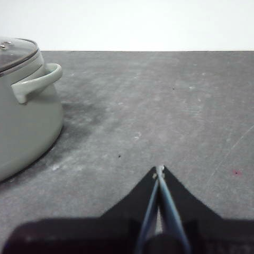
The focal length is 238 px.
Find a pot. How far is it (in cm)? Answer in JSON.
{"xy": [15, 111], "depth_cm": 27.5}
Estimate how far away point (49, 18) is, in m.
0.807
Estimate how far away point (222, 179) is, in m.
0.286
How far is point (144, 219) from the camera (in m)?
0.081
